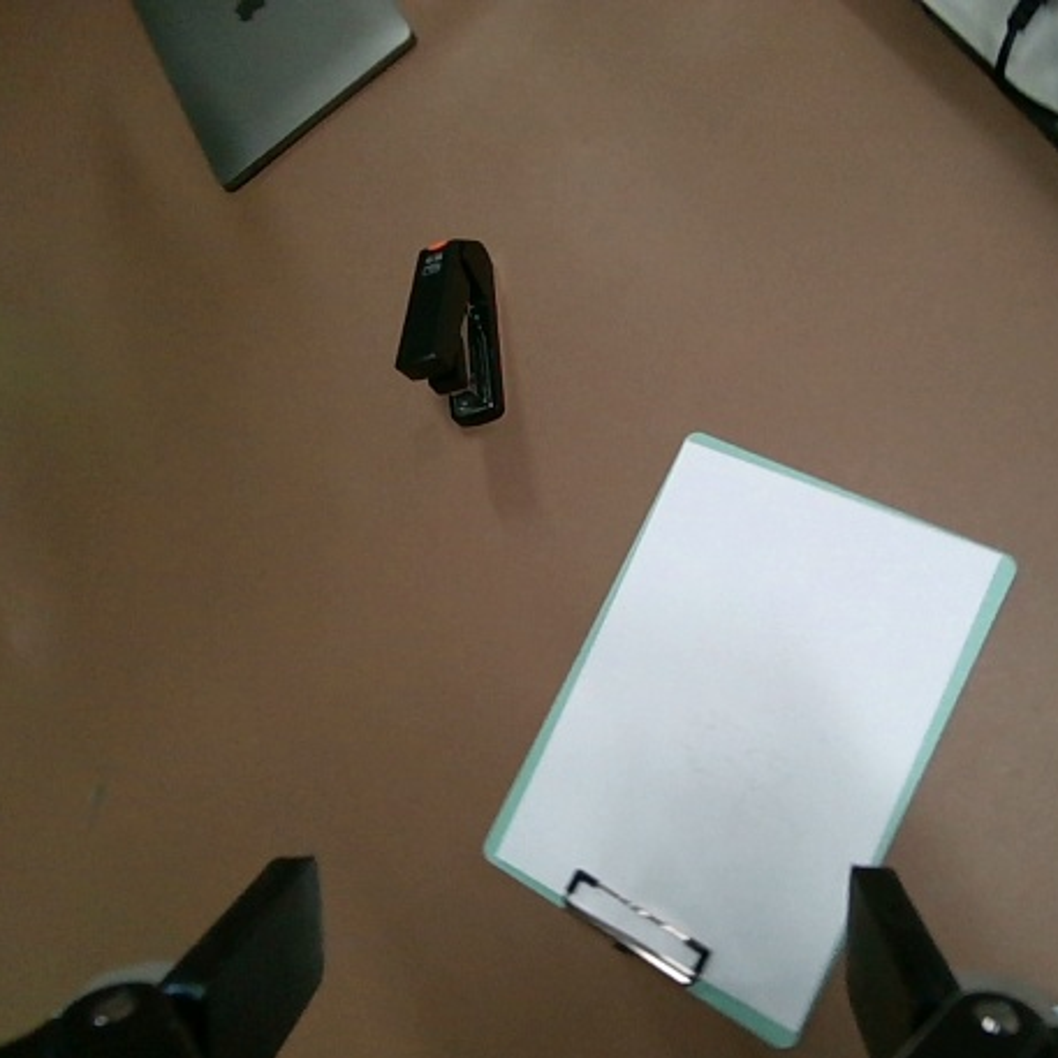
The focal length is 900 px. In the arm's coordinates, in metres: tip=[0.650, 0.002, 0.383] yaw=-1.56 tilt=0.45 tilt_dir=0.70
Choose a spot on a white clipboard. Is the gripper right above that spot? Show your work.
White clipboard: at (730, 753)
Spot straight below the gripper: (826, 801)
Error right in the image ≈ -0.057 m
Error up in the image ≈ 0.028 m
Image right, in the arm's axes = (cos(yaw), sin(yaw)) = (cos(-1.56), sin(-1.56)) = (0.011, -1.000)
Image up, in the arm's axes = (-sin(yaw), cos(yaw)) = (1.000, 0.011)
Move = error right × image right + error up × image up = -0.057 × (0.011, -1.000) + 0.028 × (1.000, 0.011) = (0.027, 0.057) m
Goal = tip + move = (0.650, 0.002) + (0.027, 0.057) = (0.677, 0.059) m
Distance to move = √(0.027² + 0.057²) = 0.063 m
Lined up (within 0.02 m)? 0.063 ≥ 0.02, so no
